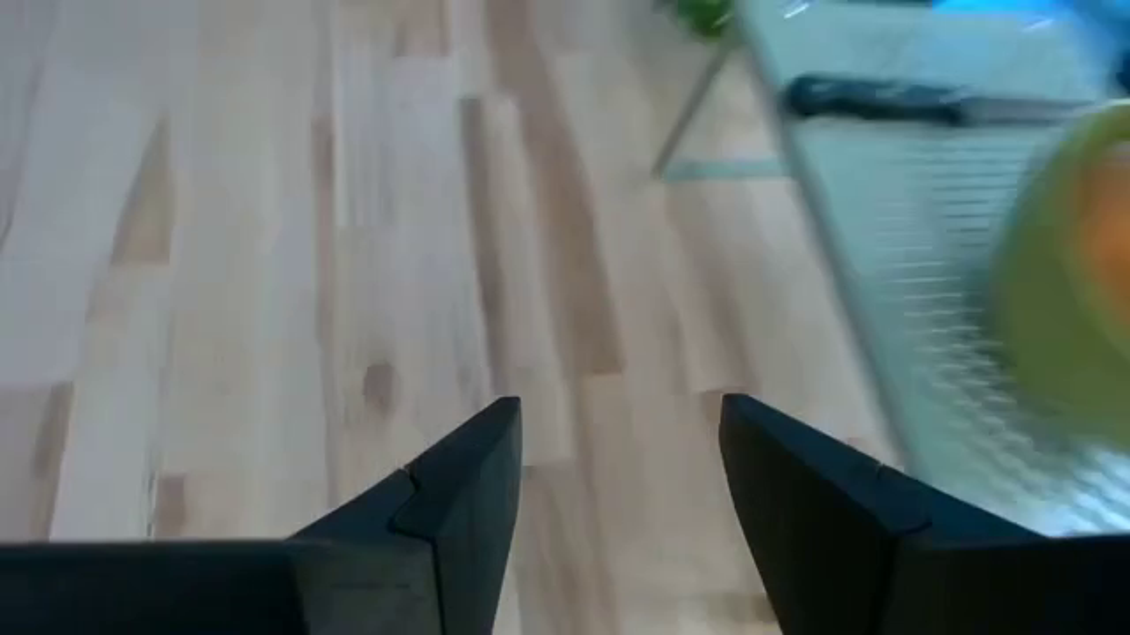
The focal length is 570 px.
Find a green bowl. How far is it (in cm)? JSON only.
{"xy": [1062, 332], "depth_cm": 17.9}
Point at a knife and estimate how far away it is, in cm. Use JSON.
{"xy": [837, 96], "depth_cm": 27.3}
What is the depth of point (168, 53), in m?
0.40
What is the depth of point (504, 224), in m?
0.40
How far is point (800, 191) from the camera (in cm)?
26.9
